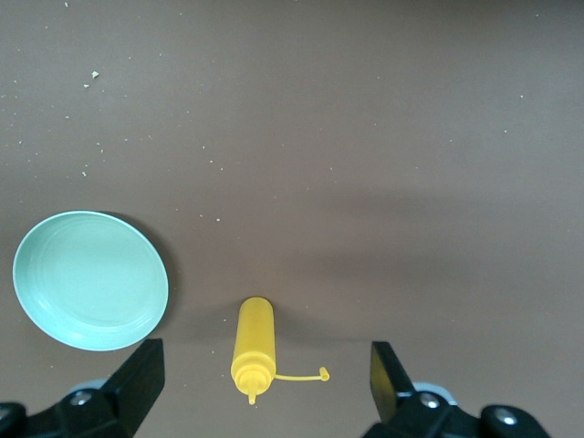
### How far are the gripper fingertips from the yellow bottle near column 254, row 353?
about 22.5 cm

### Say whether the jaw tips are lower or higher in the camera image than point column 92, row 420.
higher

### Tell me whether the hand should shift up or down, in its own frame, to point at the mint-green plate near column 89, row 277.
down

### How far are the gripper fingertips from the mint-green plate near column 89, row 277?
about 41.6 cm

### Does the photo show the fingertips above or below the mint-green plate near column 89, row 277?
below

